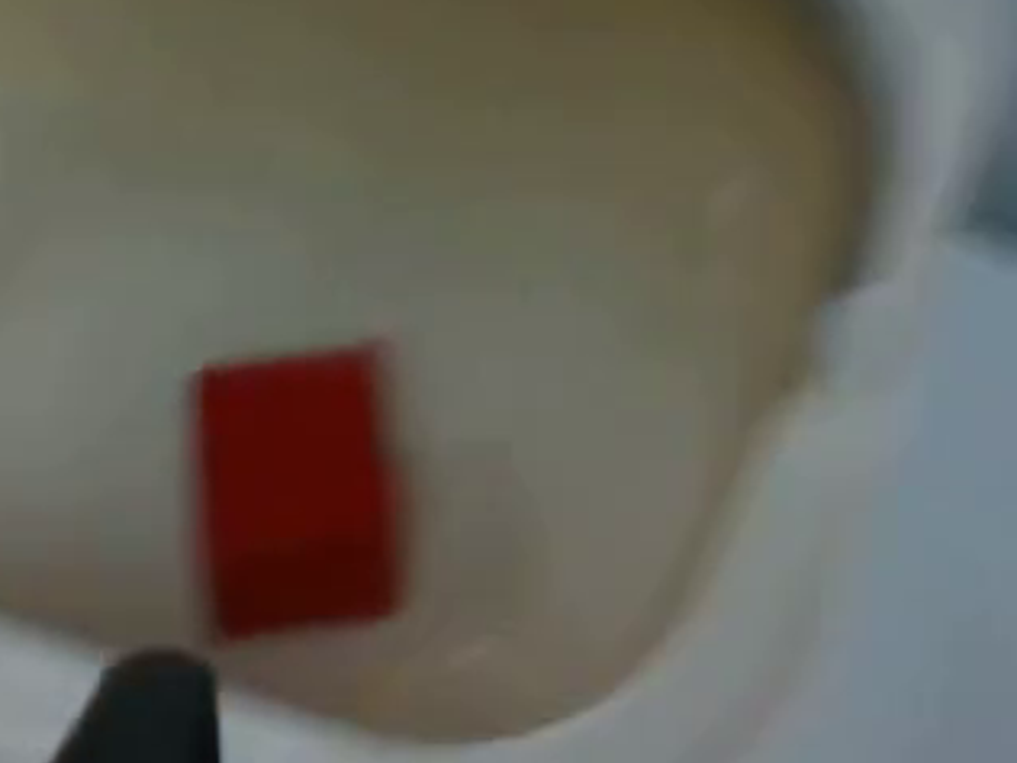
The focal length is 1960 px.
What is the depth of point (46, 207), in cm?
60.1
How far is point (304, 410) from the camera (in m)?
0.507
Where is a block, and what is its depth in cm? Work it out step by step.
Pixel: (297, 487)
Edges: (276, 359), (310, 624)
Size in pixels = sqrt((310 - 276)^2 + (624 - 359)^2) = 267 px
Actual size ≈ 6.9 cm
Depth = focal length * actual size / size in pixels = 1960 * 6.9 / 267 = 50.7 cm
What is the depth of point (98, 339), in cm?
57.5
